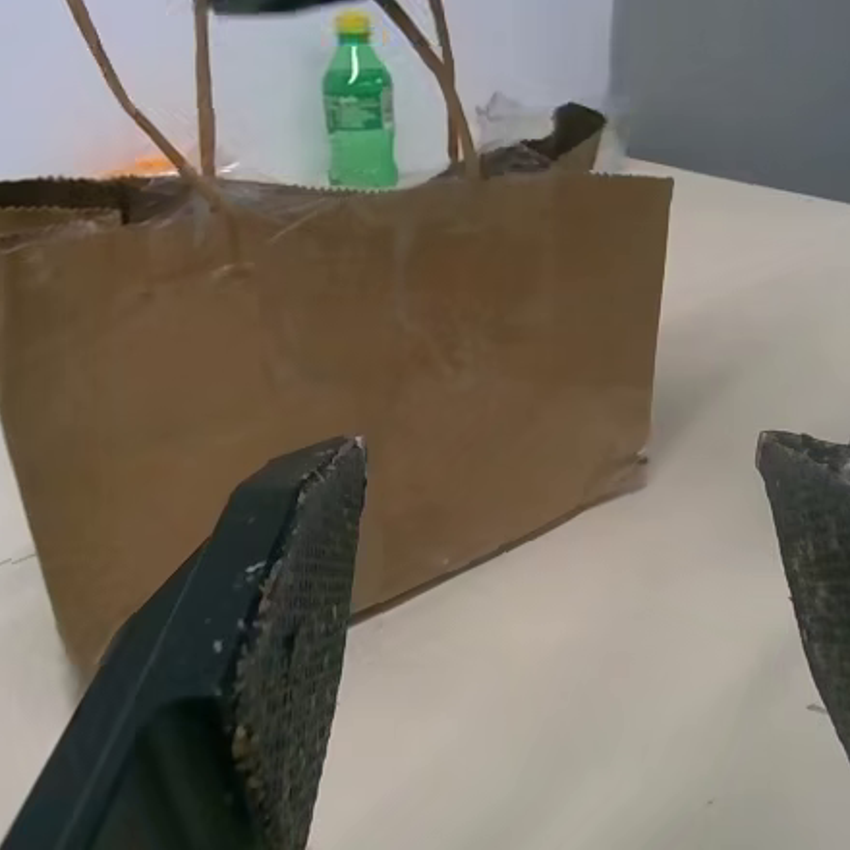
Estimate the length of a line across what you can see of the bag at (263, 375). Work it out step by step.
True size ≈ 21.3 cm
Edges: (6, 432), (661, 289)
Size in pixels = √((661 - 6)² + (432 - 289)²) = 670 px
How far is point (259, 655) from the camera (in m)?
0.06
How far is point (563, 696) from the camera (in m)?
0.22
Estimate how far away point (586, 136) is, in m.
0.27
